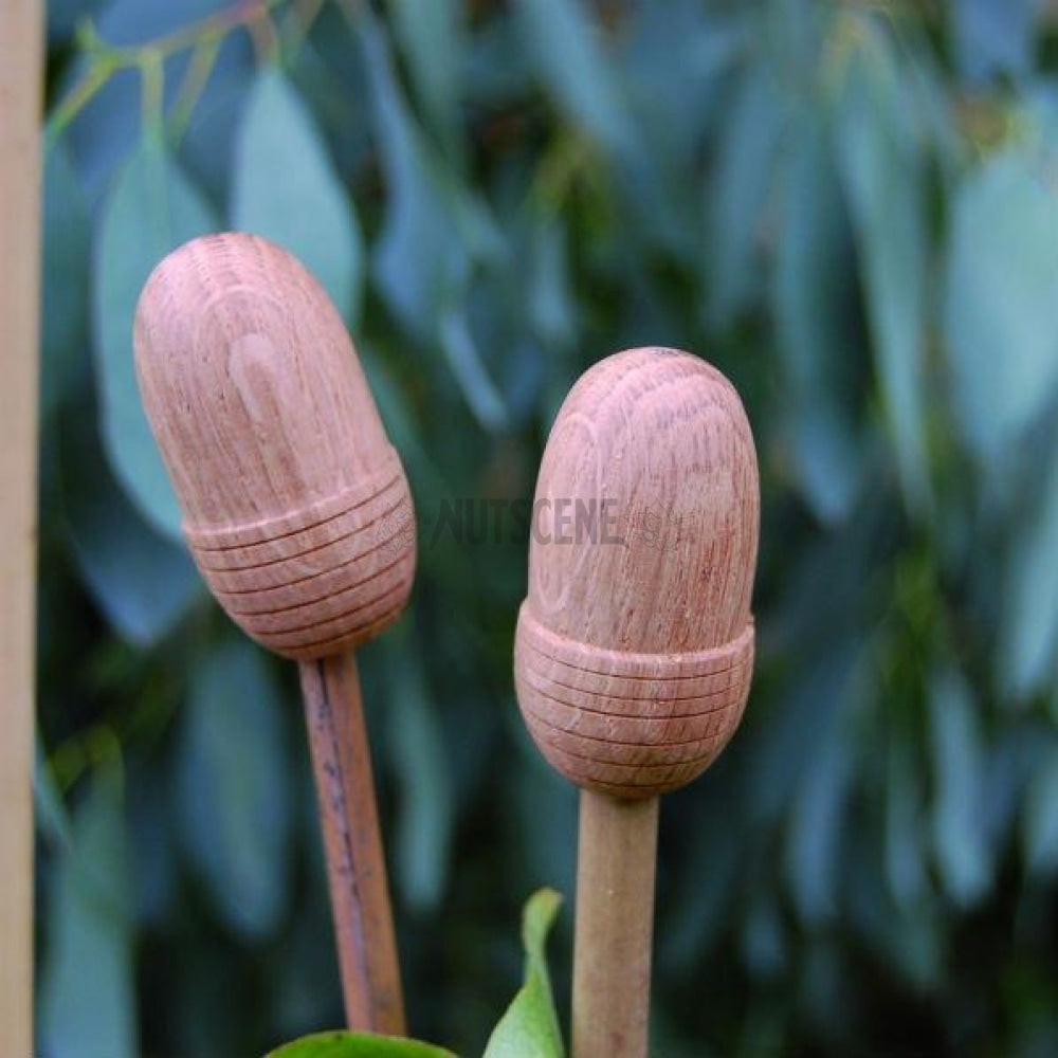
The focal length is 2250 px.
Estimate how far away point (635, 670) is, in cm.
28.4
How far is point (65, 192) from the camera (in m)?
0.468
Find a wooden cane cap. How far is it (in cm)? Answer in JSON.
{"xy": [641, 577], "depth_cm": 28.1}
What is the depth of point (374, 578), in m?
0.299
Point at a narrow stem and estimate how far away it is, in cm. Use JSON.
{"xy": [351, 846], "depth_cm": 31.6}
